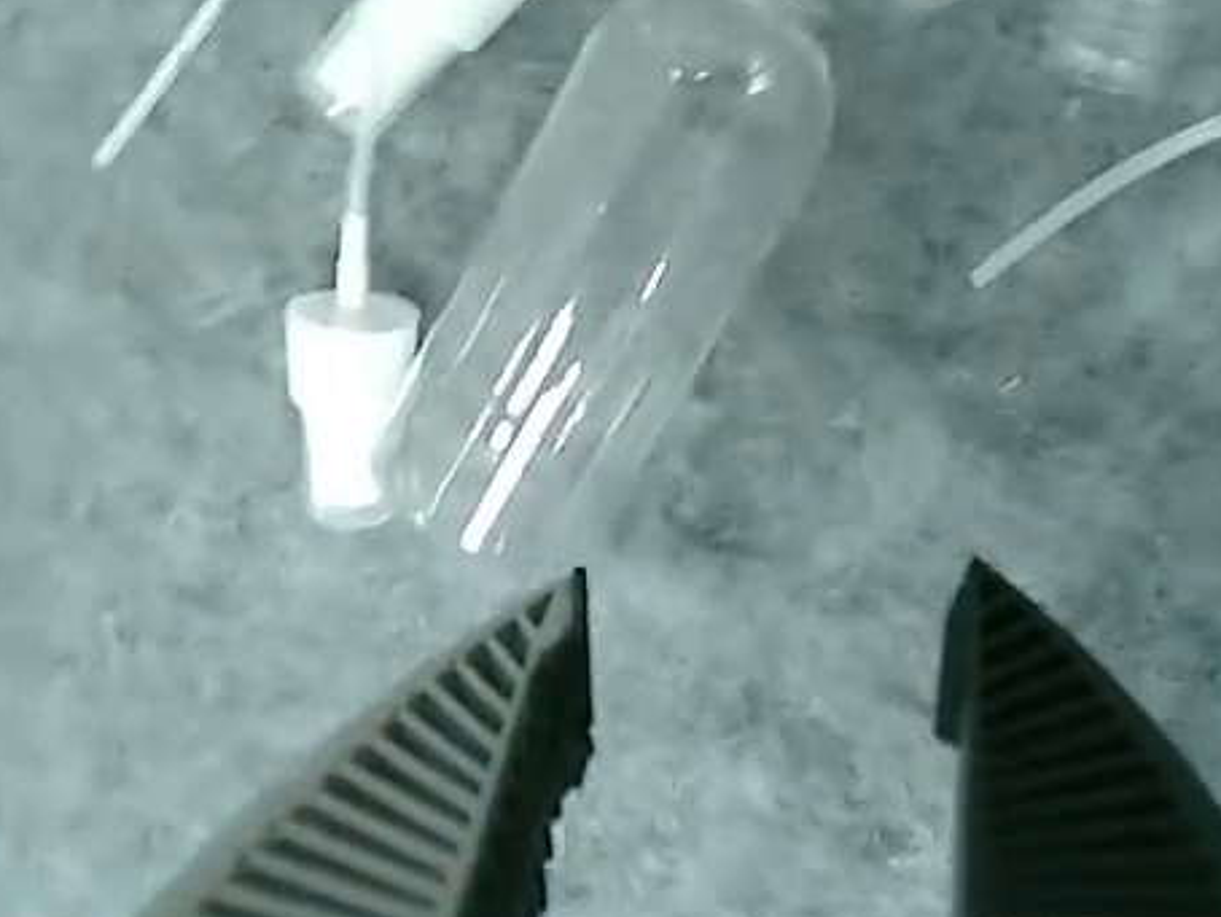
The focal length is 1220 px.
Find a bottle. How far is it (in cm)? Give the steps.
Position in the image: (601, 224)
Opposite edges: (524, 162), (749, 284)
Span in the image = √((749 − 524)² + (284 − 162)²) = 256 px
Real span ≈ 4.0 cm
Distance = focal length × real span ÷ span in the image = 1220 × 4.0 ÷ 256 = 19.1 cm
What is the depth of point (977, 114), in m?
0.182
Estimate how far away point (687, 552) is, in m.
0.207
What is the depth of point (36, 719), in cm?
23.6
